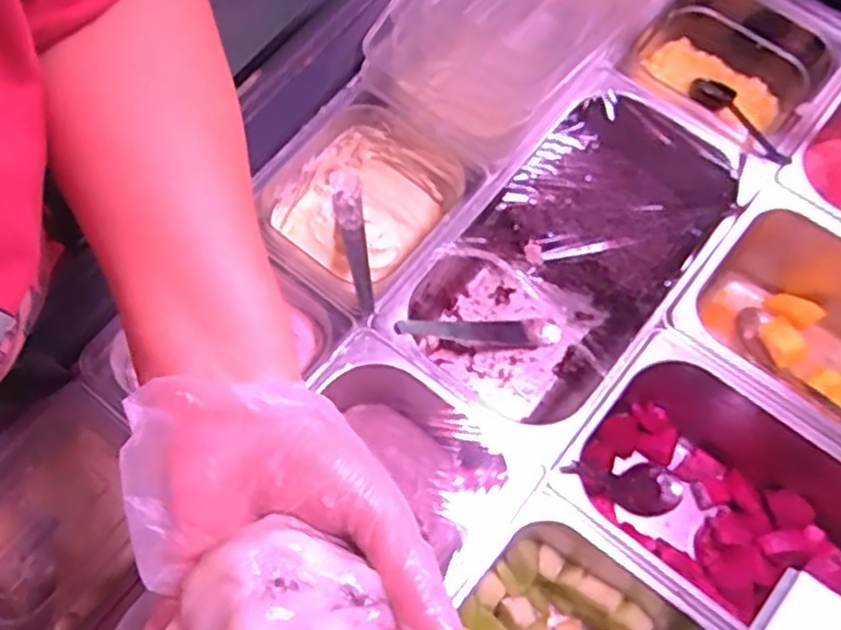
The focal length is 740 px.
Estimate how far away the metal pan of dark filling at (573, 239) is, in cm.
63.9
